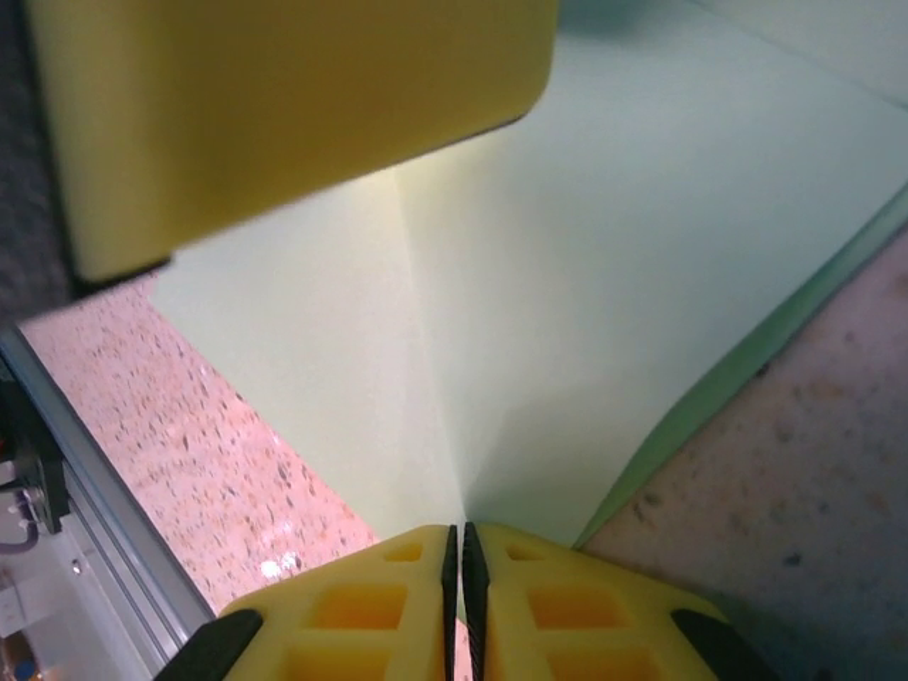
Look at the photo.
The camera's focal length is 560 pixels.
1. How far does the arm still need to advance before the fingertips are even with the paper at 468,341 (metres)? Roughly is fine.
approx. 0.01m
